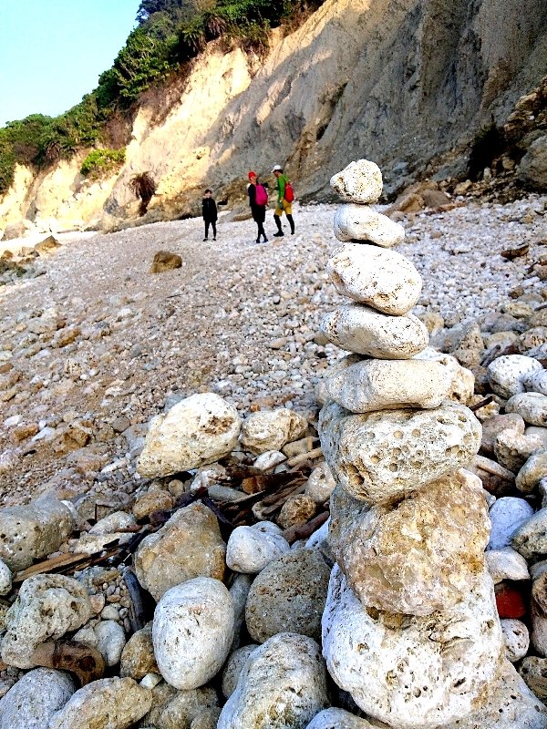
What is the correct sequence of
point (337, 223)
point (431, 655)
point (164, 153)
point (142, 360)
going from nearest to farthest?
point (431, 655) → point (337, 223) → point (142, 360) → point (164, 153)

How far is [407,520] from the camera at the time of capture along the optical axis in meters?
2.56

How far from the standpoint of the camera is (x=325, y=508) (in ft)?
13.3

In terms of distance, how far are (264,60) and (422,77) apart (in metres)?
10.9

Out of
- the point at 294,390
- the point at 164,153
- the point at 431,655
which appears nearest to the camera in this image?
the point at 431,655

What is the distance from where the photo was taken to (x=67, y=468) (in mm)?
6520

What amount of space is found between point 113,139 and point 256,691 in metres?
32.4

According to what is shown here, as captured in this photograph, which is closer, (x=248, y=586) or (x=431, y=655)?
(x=431, y=655)

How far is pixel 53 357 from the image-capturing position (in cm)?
969

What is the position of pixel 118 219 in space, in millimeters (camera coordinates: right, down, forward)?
(-7426, -6988, 25875)

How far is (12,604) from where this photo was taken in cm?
381

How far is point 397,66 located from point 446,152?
5.51 metres

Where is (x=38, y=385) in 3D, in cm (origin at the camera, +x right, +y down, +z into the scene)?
(-387, 35, 887)

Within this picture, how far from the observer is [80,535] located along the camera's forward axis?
482 cm

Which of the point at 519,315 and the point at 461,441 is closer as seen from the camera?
the point at 461,441

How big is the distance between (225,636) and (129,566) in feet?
4.33

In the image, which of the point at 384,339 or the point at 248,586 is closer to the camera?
the point at 384,339

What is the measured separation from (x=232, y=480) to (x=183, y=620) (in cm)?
193

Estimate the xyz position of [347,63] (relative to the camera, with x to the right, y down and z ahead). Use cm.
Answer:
(297, -1205, 2153)

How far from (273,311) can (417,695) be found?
23.5ft

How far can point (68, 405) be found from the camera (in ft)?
26.4

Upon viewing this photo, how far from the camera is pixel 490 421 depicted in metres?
4.29

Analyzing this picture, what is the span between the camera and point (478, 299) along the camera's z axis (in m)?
8.03
